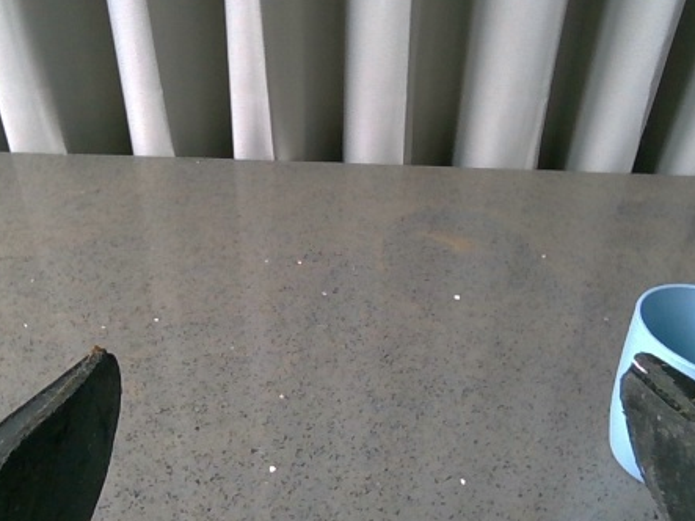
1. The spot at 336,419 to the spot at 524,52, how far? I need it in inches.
17.5 inches.
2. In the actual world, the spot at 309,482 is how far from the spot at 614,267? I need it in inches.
14.0 inches.
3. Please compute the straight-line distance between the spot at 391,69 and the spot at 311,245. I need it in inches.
8.9 inches.
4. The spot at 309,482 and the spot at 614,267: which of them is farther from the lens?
The spot at 614,267.
